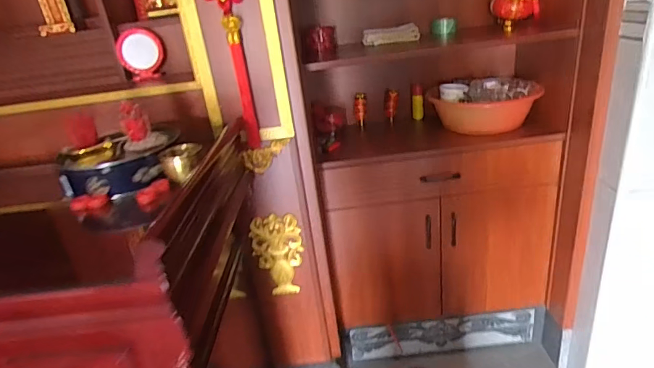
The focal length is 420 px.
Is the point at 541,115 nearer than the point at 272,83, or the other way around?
the point at 272,83

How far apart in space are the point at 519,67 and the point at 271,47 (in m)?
0.996

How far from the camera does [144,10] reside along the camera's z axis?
1319 millimetres

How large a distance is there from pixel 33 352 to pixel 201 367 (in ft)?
1.151

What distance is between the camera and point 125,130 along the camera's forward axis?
2.927 feet

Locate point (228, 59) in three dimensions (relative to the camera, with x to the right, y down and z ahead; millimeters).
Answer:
(-246, -311, 1049)

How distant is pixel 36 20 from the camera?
1.574m

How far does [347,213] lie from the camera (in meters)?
1.425

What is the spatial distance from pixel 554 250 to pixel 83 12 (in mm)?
1887

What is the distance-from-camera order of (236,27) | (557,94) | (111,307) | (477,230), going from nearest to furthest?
(111,307)
(236,27)
(557,94)
(477,230)

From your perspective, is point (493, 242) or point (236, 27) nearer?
point (236, 27)

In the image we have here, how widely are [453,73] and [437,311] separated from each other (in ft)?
3.003

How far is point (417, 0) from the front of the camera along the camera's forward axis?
60.00 inches

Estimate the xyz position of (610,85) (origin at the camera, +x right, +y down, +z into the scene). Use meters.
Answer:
(0.759, -0.264, 1.122)

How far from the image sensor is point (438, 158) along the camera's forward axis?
1.375m

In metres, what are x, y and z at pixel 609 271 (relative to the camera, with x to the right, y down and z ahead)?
(0.859, 0.265, 1.273)

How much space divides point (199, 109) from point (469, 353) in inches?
53.61

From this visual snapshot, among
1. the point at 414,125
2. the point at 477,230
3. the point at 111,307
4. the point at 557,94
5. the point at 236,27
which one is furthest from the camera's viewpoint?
the point at 414,125

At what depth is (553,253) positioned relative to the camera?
1485mm

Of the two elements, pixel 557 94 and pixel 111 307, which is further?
pixel 557 94

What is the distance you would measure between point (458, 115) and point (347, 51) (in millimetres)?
459

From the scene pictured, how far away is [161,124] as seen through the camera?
3.494ft

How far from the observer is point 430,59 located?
5.223 ft
